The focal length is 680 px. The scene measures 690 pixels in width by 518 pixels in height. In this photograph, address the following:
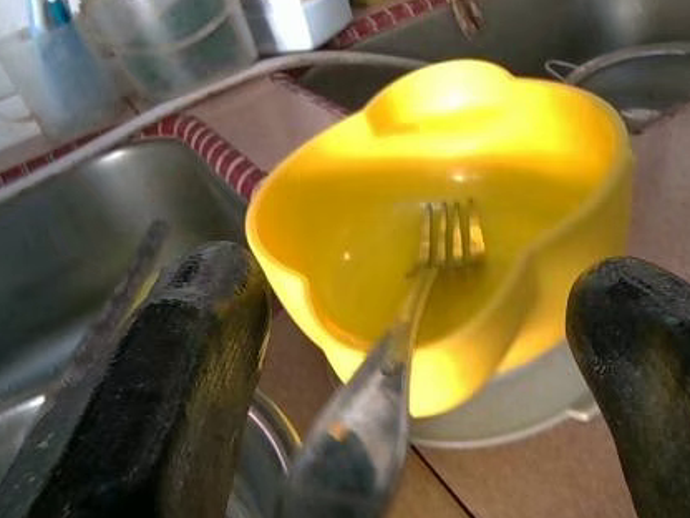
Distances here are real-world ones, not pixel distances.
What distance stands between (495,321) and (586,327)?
0.136 ft

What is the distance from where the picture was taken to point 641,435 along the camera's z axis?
8.3 cm

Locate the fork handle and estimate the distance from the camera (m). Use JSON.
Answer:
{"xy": [359, 430], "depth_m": 0.103}

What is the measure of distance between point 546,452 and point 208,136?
1.107 feet

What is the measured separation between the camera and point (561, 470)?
171 mm

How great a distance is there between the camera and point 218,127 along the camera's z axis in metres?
0.461

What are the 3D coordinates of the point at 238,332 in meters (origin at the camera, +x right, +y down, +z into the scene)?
(-0.014, 0.010, 0.089)

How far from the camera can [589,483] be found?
0.166m

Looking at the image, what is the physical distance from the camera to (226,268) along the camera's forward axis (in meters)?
0.096

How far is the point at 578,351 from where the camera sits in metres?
0.102

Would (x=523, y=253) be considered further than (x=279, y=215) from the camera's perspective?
No

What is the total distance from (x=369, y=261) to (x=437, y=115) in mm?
62

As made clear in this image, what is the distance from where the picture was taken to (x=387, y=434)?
0.338 feet

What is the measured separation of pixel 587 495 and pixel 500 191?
10.4 centimetres

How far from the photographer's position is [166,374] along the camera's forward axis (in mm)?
69

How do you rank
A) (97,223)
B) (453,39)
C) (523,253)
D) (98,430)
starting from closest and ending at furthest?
(98,430) → (523,253) → (97,223) → (453,39)

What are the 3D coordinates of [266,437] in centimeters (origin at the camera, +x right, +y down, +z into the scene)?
(-2.1, 4.7, 17.8)

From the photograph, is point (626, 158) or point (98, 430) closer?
point (98, 430)
